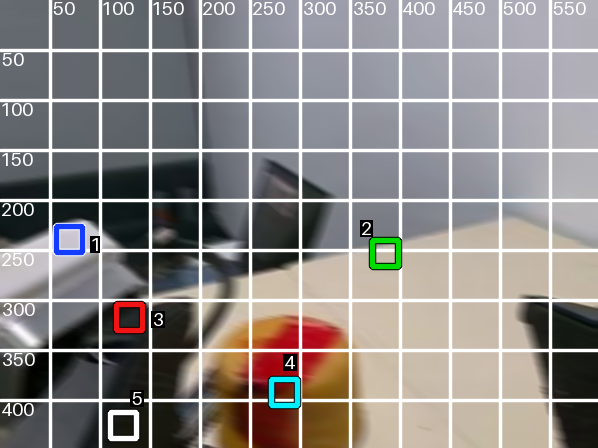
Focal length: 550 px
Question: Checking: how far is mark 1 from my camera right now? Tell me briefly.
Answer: From the lens, mark 1 is about 13.9 centimetres away.

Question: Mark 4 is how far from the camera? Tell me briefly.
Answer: Mark 4 lies at roughly 9.1 centimetres from the camera.

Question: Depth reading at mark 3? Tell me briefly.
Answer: Relative to the camera, mark 3 sits at a depth of 8.8 centimetres.

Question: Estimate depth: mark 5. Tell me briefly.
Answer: The z-distance from the camera to mark 5 is 6.7 centimetres.

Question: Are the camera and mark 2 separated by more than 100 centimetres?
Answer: no

